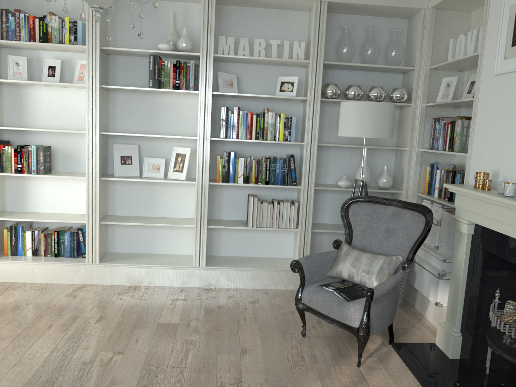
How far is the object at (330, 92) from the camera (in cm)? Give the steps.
Endpoints: (321, 91), (340, 91)
Physical size: about 17.4 cm
Size in the image = 340 - 321 = 19 px
Focal length: about 450 px
Distance from the camera = focal length * physical size / size in the image = 450 * 17.4 / 19 = 412.1 cm
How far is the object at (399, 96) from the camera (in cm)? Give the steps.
Endpoints: (389, 94), (408, 94)
Physical size: about 17.8 cm
Size in the image = 408 - 389 = 19 px
Distance from the camera = focal length * physical size / size in the image = 450 * 17.8 / 19 = 421.6 cm
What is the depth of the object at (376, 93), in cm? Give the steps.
Endpoints: (367, 94), (385, 94)
Physical size: about 17.6 cm
Size in the image = 385 - 367 = 18 px
Distance from the camera = focal length * physical size / size in the image = 450 * 17.6 / 18 = 440.0 cm
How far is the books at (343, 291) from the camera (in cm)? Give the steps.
Endpoints: (320, 285), (366, 296)
Physical size: about 32.6 cm
Size in the image = sqrt((366 - 320)^2 + (296 - 285)^2) = 47 px
Distance from the camera = focal length * physical size / size in the image = 450 * 32.6 / 47 = 312.1 cm
